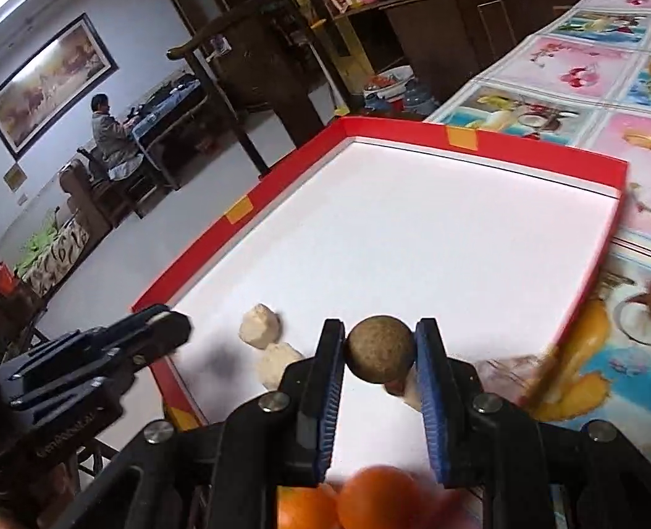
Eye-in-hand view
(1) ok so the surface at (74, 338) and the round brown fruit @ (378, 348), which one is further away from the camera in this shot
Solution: The surface at (74, 338).
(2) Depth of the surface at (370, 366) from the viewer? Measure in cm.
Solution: 11.4 cm.
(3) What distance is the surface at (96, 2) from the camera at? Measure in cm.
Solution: 337.2 cm.
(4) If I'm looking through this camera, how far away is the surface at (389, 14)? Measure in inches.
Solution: 55.5 in.
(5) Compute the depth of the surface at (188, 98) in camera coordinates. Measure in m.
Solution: 3.301 m.
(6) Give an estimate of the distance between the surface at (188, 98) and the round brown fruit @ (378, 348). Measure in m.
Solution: 3.831 m.
